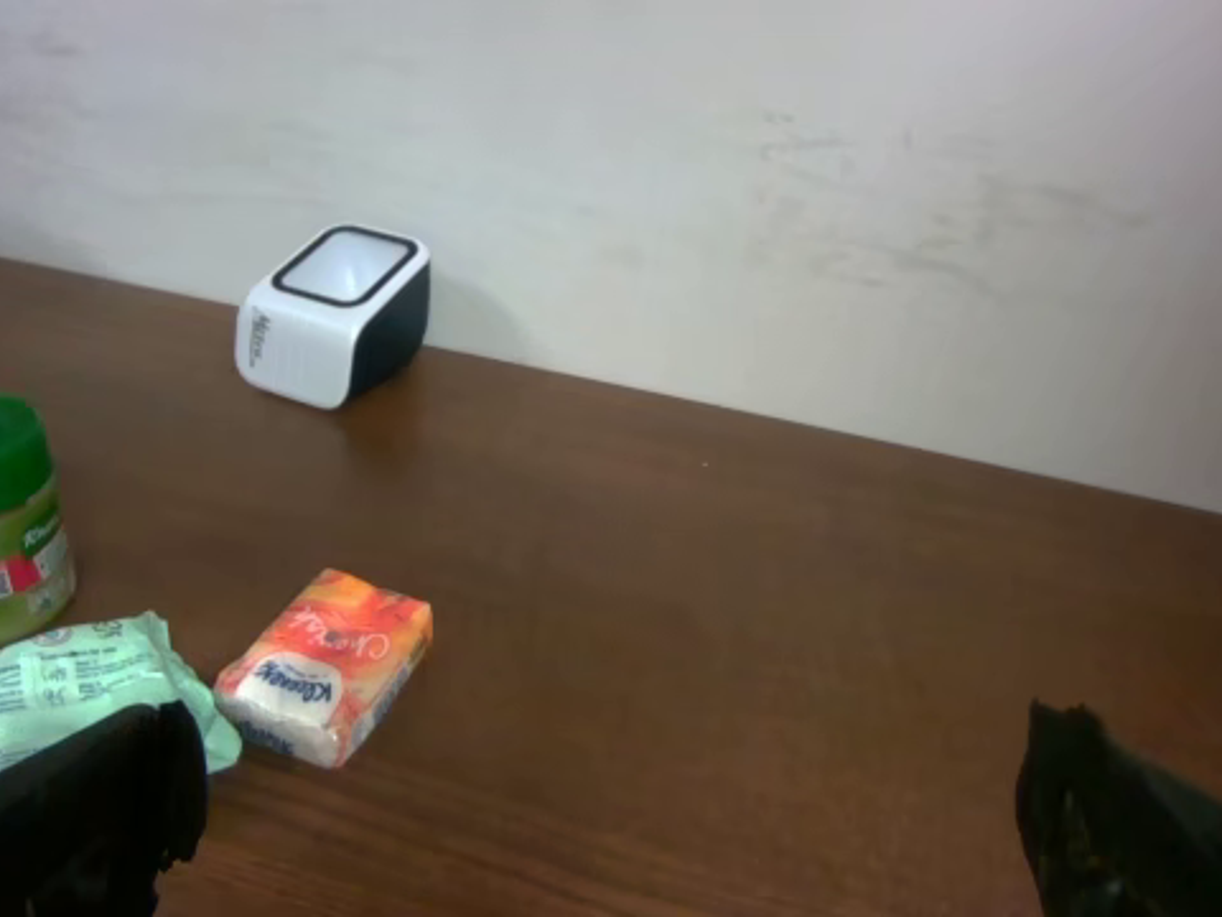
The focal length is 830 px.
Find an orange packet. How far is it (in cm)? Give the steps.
Pixel: (309, 686)
Edges: (257, 742), (403, 596)
Apparent size = √((403 − 257)² + (742 − 596)²) = 206 px
True size ≈ 8.0 cm
Depth = focal length × true size / apparent size = 830 × 8.0 / 206 = 32.2 cm
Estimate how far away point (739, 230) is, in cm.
57.5
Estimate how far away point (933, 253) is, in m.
0.556
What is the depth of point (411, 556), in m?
0.416
